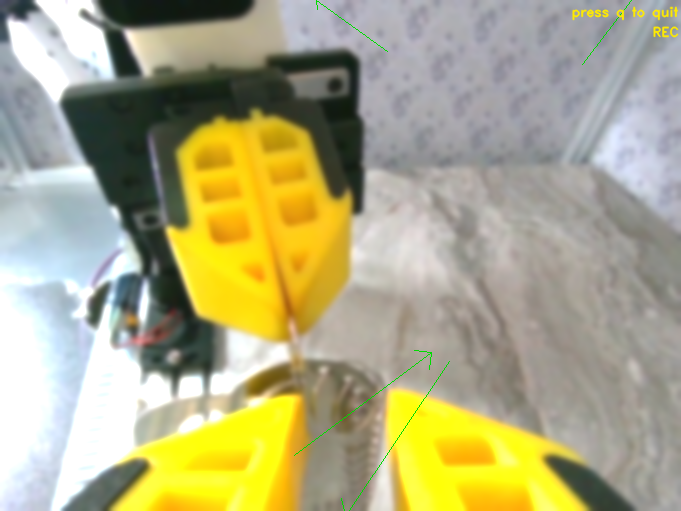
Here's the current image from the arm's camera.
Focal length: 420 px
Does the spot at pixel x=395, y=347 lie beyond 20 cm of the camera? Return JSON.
{"value": true}
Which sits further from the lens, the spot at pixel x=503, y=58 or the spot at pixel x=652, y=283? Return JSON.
{"value": "spot at pixel x=503, y=58"}
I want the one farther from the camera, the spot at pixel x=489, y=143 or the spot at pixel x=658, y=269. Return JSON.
{"value": "spot at pixel x=489, y=143"}
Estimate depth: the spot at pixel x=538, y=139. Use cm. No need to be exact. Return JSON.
{"value_cm": 84}
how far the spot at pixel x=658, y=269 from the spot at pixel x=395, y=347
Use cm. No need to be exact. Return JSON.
{"value_cm": 44}
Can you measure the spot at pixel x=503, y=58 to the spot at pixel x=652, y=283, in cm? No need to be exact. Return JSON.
{"value_cm": 43}
